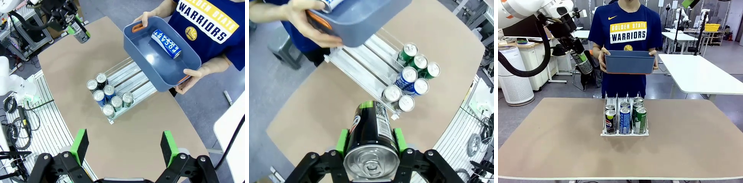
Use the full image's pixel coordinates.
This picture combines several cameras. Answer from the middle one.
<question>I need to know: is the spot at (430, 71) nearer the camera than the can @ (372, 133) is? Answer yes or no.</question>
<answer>no</answer>
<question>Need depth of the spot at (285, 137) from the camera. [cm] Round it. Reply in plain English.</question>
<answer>The z-distance from the camera to the spot at (285, 137) is 49 cm.</answer>
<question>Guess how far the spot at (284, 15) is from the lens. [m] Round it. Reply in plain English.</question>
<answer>Measured from the camera, the spot at (284, 15) is 0.24 m away.</answer>
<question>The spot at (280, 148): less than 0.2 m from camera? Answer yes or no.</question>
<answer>no</answer>
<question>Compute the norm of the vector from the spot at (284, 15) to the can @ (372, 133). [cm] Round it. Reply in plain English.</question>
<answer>Measured point to point, the spot at (284, 15) and the can @ (372, 133) are 32 cm apart.</answer>
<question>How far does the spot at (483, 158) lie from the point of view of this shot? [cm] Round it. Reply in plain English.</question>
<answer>The depth of the spot at (483, 158) is 67 cm.</answer>
